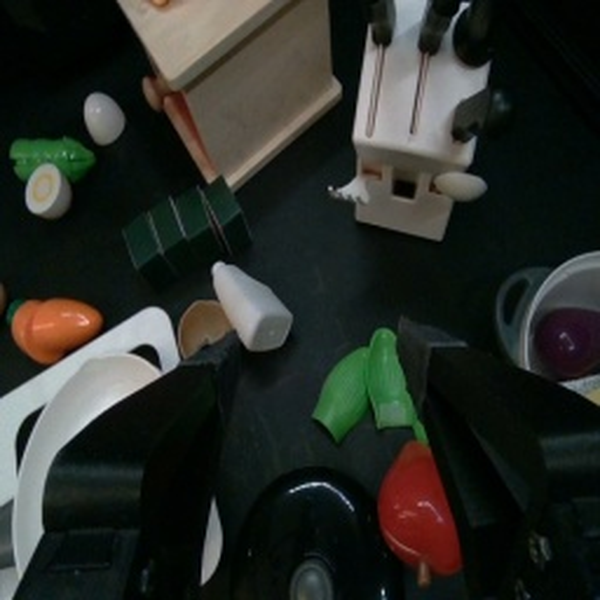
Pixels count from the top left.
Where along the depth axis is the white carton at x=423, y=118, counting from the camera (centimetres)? Maybe 21.3 cm.
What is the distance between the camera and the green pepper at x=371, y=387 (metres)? Somewhere near 0.269 m.
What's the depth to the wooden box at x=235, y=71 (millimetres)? Maybe 289 mm.
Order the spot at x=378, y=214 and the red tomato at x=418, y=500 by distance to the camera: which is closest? The red tomato at x=418, y=500 is nearer.
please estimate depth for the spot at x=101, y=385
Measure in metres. Roughly 0.258 m from the viewpoint.
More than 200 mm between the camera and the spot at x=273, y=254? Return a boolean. true
